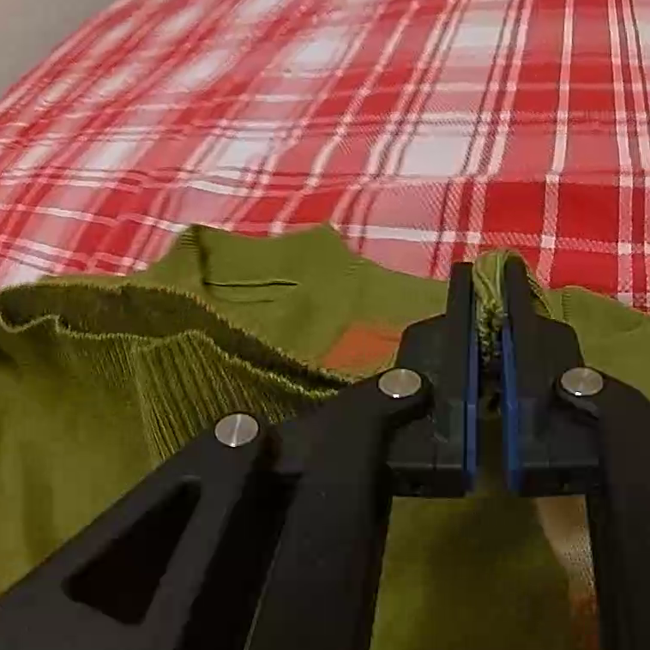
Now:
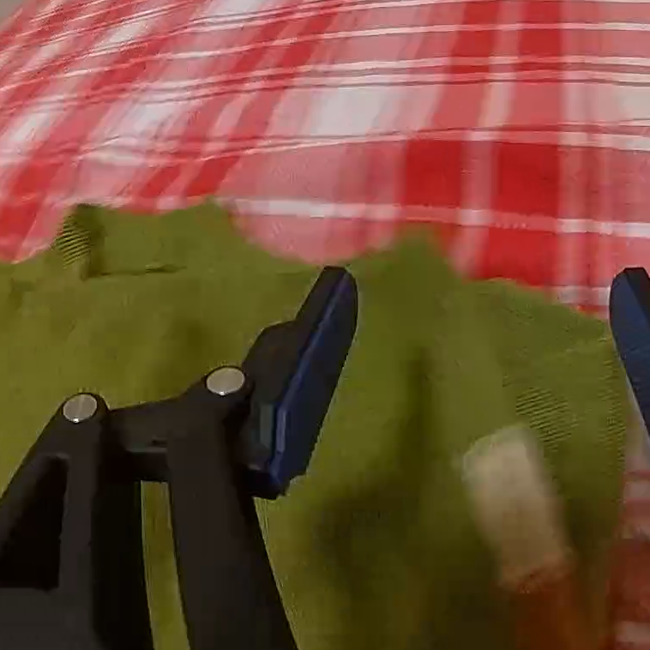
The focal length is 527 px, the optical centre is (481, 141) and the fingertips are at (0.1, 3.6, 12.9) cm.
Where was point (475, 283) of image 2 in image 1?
[556, 290]
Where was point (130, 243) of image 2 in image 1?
[238, 261]
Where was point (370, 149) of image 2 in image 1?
[455, 187]
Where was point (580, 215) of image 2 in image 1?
[631, 241]
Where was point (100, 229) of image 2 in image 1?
[206, 249]
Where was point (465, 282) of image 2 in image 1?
[549, 290]
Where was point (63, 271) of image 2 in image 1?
[181, 284]
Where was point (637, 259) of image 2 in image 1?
out of view
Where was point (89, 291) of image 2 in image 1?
[207, 301]
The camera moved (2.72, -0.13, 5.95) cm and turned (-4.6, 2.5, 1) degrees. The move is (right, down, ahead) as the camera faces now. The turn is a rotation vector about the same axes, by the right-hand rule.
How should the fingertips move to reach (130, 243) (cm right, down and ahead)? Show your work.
In image 1: (238, 261)
Lens distortion: too large to triangulate
Depth by eye ~ 21.5 cm
Right of the camera ~ -17.3 cm
Down from the camera ~ 5.0 cm
From the fingertips = (right, down, depth) - fingertips = (-17.3, 5.0, 21.5) - (0.1, 3.6, 12.9) = (-17.4, 1.4, 8.6) cm
Is that point where the fingertips would close? no
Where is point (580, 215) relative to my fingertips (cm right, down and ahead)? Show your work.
In image 1: (631, 241)
Lens distortion: too large to triangulate
Depth by eye ~ 20.6 cm
Right of the camera = (x - centre x) * depth / focal length = (580 - 481) * 20.6 / 527 = 3.9 cm
Down from the camera = (y - centre y) * depth / focal length = (215 - 141) * 20.6 / 527 = 2.9 cm
From the fingertips = (right, down, depth) - fingertips = (3.9, 2.9, 20.6) - (0.1, 3.6, 12.9) = (3.8, -0.7, 7.7) cm
Is that point where the fingertips would close? no
